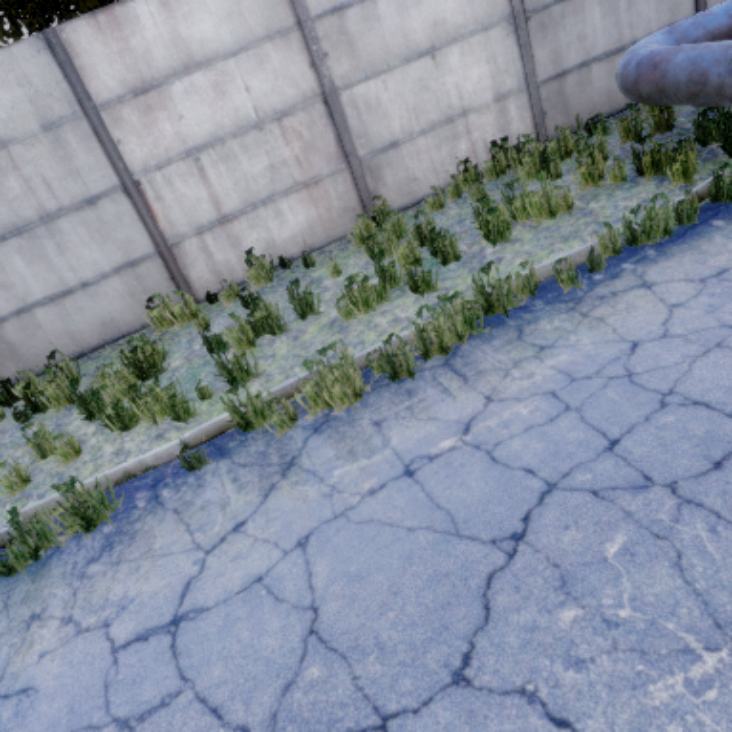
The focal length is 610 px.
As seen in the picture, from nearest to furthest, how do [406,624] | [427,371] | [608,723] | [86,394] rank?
[608,723], [406,624], [427,371], [86,394]

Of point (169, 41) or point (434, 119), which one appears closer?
point (169, 41)

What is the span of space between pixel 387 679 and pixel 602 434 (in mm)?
1990

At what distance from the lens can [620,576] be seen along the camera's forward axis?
308 centimetres

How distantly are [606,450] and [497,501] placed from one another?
0.74 m

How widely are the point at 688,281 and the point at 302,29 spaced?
18.5ft

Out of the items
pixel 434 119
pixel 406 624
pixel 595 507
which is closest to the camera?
pixel 406 624

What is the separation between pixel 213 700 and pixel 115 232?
6434 mm

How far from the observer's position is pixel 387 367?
5.12 metres

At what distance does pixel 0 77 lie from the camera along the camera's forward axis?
22.7ft

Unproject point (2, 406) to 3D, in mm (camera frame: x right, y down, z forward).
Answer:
(-4765, 518, 7837)

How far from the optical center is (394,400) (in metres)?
5.02

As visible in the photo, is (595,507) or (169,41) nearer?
(595,507)

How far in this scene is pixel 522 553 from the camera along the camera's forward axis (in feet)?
11.1

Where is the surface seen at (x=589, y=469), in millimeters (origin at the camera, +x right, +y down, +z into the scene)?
(1329, 613, 3728)

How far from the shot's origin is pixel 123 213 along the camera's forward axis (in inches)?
311

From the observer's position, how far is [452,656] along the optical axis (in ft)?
9.89

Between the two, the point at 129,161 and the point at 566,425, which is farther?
the point at 129,161

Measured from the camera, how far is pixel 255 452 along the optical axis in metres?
5.05

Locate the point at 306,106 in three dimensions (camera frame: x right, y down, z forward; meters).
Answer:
(-0.81, -3.49, 8.11)

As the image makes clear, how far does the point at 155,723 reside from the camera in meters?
3.22

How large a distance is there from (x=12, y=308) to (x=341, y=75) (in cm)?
537

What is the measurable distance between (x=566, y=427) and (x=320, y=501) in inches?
68.4
